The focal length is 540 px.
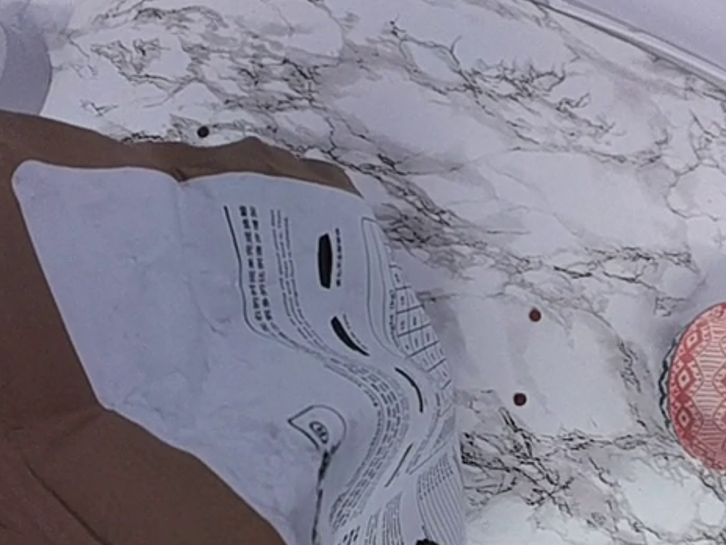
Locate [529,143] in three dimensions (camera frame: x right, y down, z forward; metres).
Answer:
(0.127, -0.099, 0.392)

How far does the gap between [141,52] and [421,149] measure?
0.805 ft

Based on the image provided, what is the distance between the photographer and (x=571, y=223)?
381mm

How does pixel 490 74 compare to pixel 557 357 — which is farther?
pixel 490 74

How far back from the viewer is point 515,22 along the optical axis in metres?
0.412

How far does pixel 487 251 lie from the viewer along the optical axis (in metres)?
0.376

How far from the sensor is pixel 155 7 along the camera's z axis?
0.409 m

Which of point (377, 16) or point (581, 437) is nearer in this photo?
point (581, 437)

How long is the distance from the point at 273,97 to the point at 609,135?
267 millimetres

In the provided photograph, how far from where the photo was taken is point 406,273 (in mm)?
371

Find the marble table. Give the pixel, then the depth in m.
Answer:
[603, 130], 0.396 m

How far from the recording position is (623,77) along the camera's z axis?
40.7 centimetres

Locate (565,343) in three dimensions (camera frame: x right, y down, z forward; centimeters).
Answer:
(14.5, 5.0, 36.5)

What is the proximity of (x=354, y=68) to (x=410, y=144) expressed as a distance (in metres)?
0.078

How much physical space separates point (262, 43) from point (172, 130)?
0.329 feet

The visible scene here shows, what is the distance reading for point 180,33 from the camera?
1.323 feet

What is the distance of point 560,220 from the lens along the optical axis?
38.1 cm
